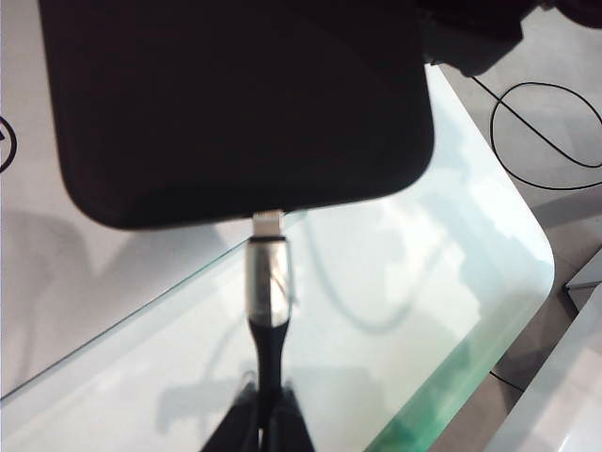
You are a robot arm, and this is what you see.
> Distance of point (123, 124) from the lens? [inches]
Its depth is about 3 in.
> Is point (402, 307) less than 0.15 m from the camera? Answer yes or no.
no
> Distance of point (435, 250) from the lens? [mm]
About 346 mm.
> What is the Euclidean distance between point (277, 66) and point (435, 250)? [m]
roughly 0.29 m
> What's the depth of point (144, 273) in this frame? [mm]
That's 229 mm.
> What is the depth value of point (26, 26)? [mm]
The depth is 234 mm.
